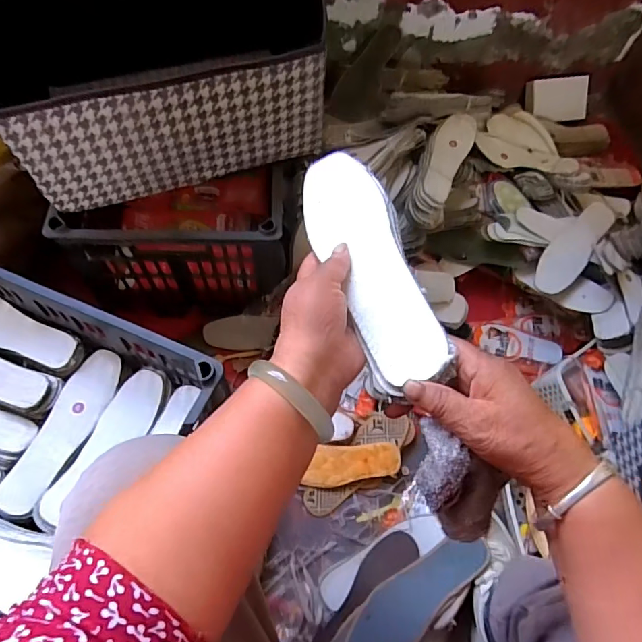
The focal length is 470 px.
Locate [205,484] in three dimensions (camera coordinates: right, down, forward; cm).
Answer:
(-6.8, 9.7, 27.8)

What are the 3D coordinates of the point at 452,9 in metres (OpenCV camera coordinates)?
(0.283, -0.669, 1.012)

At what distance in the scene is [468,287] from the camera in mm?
962

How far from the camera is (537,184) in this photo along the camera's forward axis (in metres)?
0.920

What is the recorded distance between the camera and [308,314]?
0.332 m

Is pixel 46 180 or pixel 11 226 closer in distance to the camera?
pixel 46 180

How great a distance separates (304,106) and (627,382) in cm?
65.7

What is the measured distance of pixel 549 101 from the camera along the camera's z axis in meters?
1.221

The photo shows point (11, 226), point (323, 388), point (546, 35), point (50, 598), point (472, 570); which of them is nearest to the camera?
point (50, 598)

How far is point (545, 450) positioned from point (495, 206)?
2.443ft

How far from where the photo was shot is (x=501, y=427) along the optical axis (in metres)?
0.295

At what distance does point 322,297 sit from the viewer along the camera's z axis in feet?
1.099

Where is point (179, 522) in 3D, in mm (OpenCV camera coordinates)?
(-80, 114, 266)

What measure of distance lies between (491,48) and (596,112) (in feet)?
1.336

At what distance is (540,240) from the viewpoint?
0.879 metres

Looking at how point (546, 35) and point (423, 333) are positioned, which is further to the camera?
point (546, 35)

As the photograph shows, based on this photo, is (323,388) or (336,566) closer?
(323,388)

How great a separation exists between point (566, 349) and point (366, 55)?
0.751 meters

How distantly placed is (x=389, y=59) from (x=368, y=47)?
0.171 ft

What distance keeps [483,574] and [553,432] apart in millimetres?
503

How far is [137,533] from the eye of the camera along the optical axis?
0.263 m

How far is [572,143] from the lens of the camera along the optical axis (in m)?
1.227

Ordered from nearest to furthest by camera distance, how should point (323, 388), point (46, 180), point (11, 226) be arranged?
point (323, 388), point (46, 180), point (11, 226)
